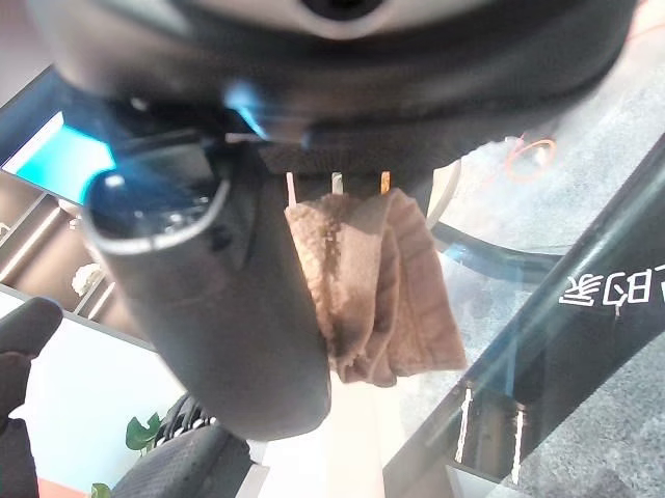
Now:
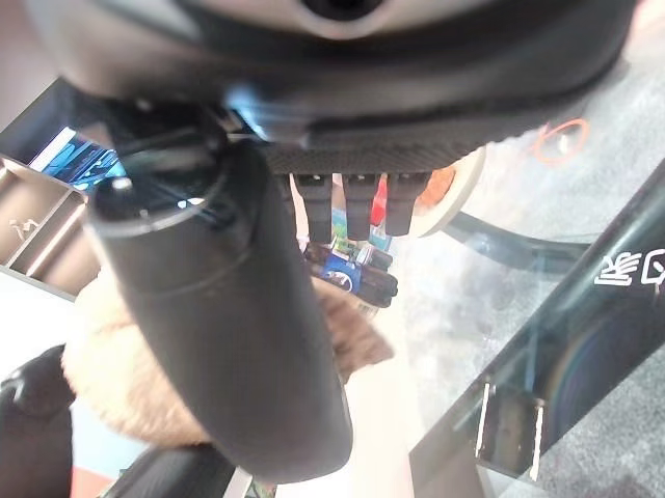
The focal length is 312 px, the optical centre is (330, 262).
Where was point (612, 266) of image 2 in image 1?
[576, 286]
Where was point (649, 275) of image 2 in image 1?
[610, 297]
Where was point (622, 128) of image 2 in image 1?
[594, 143]
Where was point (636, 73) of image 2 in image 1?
[608, 90]
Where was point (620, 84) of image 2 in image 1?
[593, 100]
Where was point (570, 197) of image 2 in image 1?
[545, 209]
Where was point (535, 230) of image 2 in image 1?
[512, 241]
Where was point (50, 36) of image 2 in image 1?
on the gripper
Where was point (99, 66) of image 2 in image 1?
on the gripper
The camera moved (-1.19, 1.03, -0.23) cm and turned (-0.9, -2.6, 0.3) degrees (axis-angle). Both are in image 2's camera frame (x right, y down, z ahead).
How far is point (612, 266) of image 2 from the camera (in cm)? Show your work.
Match in image 1: (576, 286)
Lens distortion: small
With the camera's turn undone = (576, 286) rotated by (0.9, 2.6, -0.3) degrees = (600, 281)
Parallax in y = 281 - 266 = 15 px
Pixels from centre = 281 - 262 = 19 px
Depth = (focal length * move down - pixels from centre * move ahead) / parallax = (312 * 1.03 - 19 * (-0.23)) / 15 = (321.36 - (-4.37)) / 15 = 325.73 / 15 = 21.7 cm
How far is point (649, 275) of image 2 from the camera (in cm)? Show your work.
Match in image 1: (610, 297)
Lens distortion: small
With the camera's turn undone = (610, 297) rotated by (0.9, 2.6, -0.3) degrees = (636, 292)
Parallax in y = 292 - 275 = 17 px
Pixels from centre = 292 - 262 = 30 px
Depth = (focal length * move down - pixels from centre * move ahead) / parallax = (312 * 1.03 - 30 * (-0.23)) / 17 = (321.36 - (-6.9)) / 17 = 328.26 / 17 = 19.3 cm
